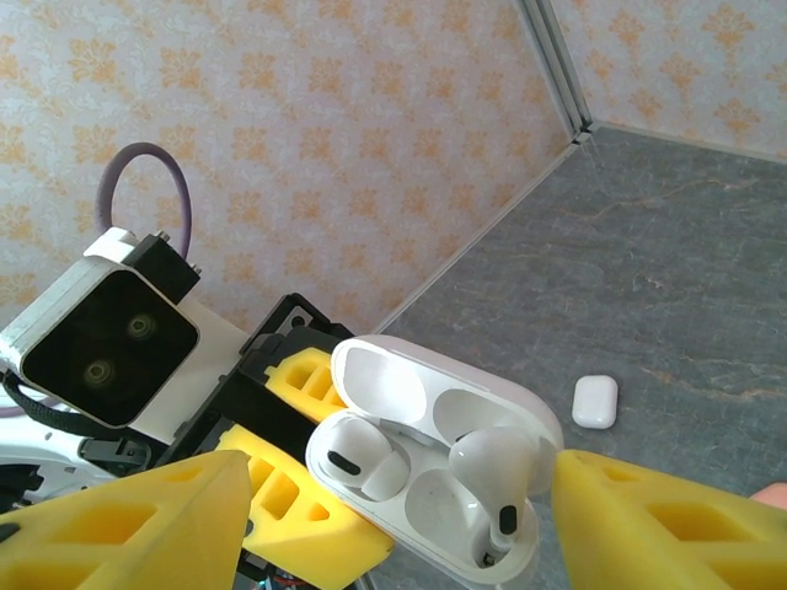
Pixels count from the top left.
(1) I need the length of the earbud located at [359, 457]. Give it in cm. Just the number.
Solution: 2.1
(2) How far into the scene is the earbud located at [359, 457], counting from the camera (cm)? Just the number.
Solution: 10.9
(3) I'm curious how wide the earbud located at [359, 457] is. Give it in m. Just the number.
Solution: 0.015
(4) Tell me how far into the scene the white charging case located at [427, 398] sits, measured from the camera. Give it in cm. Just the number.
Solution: 10.8
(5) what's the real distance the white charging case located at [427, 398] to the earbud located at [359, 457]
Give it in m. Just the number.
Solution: 0.020
